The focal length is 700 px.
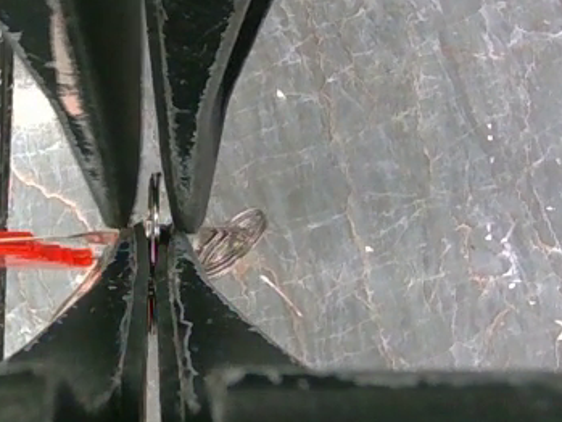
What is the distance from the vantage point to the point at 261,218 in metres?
0.414

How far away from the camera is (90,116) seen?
4.58 inches

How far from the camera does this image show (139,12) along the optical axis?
0.444ft

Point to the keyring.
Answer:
[227,239]

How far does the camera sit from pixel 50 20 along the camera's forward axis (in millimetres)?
98

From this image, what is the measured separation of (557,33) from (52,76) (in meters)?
0.422

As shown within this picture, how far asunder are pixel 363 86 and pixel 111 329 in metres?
0.364

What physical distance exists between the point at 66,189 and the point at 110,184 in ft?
0.901

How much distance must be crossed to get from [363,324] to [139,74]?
309mm

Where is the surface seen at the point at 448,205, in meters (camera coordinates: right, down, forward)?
(0.098, -0.004, 0.441)

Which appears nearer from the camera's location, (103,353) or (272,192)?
(103,353)

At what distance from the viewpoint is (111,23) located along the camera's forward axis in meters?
0.118

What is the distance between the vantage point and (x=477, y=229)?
44.4 centimetres

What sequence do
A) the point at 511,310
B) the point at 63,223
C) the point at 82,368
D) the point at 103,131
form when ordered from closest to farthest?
the point at 82,368, the point at 103,131, the point at 63,223, the point at 511,310

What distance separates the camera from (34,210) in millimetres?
386

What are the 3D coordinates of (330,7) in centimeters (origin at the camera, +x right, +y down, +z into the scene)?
(3.0, -12.6, 43.3)

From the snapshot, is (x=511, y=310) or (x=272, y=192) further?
(x=511, y=310)

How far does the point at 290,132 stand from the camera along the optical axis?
0.422 metres
